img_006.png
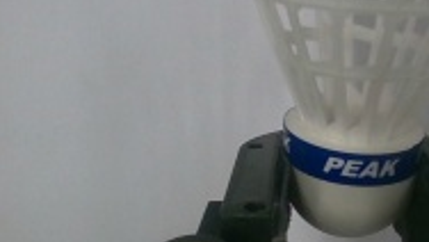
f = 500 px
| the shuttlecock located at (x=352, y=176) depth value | 67 mm |
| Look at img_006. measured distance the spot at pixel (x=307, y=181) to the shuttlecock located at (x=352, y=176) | 7 mm |
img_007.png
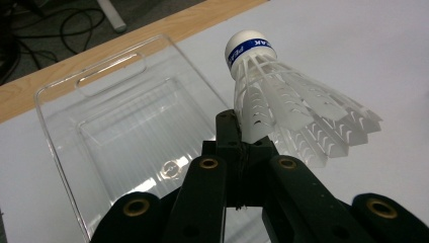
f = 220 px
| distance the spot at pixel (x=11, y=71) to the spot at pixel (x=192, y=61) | 1522 mm |
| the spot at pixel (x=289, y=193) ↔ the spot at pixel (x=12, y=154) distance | 341 mm |
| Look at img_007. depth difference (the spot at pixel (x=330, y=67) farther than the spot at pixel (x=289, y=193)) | 281 mm |
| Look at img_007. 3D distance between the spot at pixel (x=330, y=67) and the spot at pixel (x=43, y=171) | 418 mm |
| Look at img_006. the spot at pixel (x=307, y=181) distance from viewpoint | 72 mm |
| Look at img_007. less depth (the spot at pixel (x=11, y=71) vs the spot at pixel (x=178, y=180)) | the spot at pixel (x=178, y=180) |
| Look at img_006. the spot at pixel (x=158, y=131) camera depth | 174 mm |
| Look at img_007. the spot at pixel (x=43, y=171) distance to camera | 259 mm |
